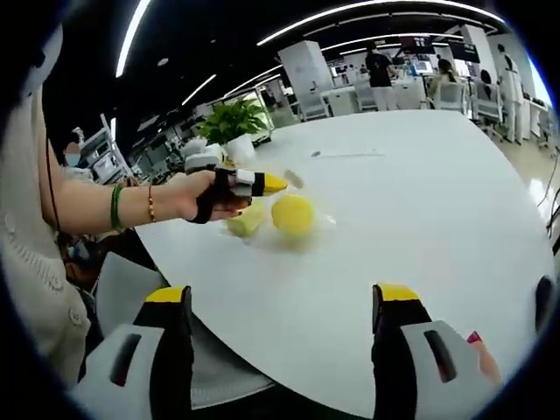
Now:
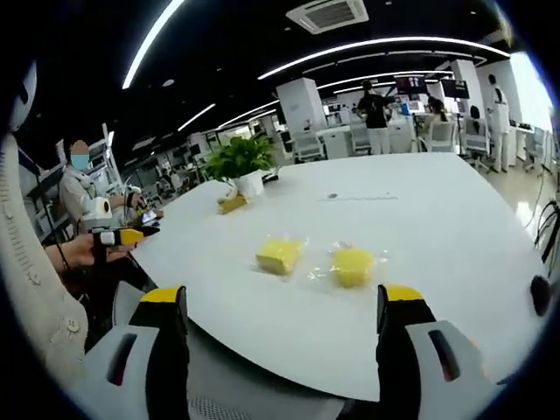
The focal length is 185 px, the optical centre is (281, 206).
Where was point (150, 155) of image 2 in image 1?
[157, 132]
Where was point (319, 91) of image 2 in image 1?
[324, 53]
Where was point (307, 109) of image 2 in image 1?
[312, 71]
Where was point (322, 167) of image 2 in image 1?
[316, 126]
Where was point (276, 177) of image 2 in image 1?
[268, 139]
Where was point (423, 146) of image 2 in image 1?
[432, 107]
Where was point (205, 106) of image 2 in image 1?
[205, 78]
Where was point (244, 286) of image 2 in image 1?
[212, 249]
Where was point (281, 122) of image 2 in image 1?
[286, 86]
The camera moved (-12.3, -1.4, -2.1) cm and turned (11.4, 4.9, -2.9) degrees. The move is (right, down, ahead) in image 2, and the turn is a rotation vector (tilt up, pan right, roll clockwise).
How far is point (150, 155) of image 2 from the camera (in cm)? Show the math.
Match in image 1: (157, 132)
Lens distortion: too large to triangulate
Depth ≈ 474.7 cm
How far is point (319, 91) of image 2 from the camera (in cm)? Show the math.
Match in image 1: (324, 53)
Lens distortion: too large to triangulate
Depth ≈ 531.7 cm
